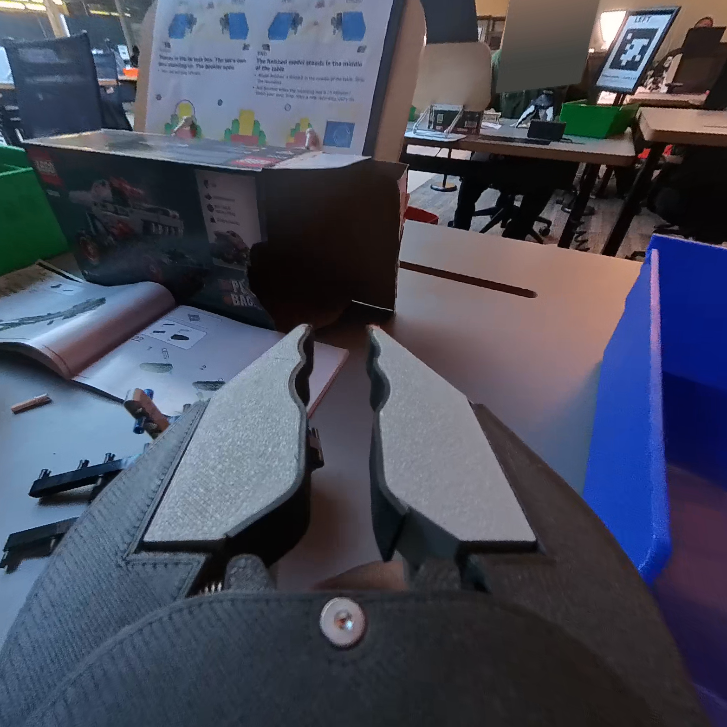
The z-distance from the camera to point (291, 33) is 381 mm.
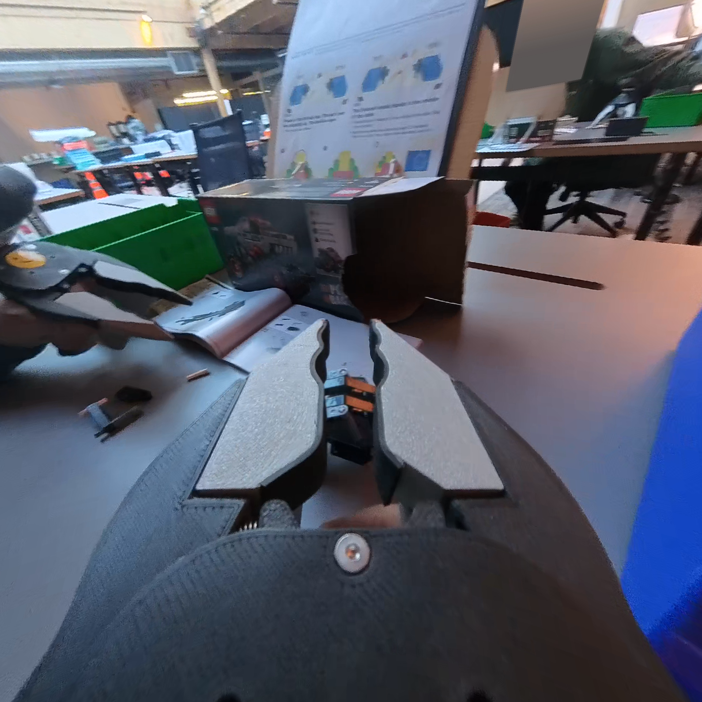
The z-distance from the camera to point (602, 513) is 177 mm.
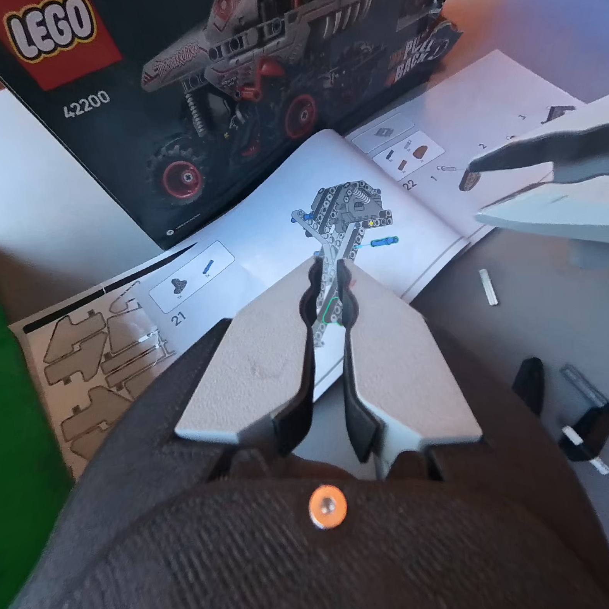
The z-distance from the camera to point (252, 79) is 157 mm.
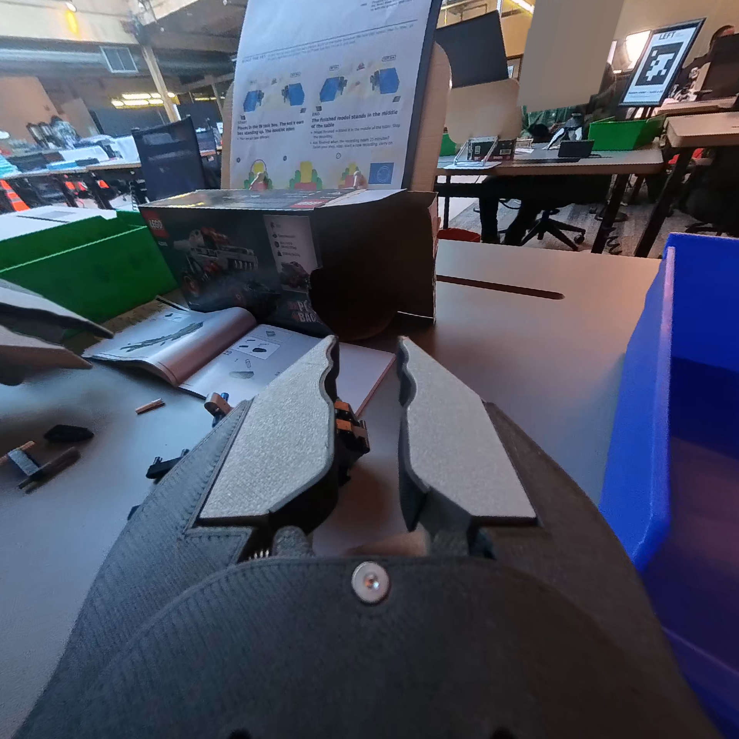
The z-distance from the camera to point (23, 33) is 4437 mm.
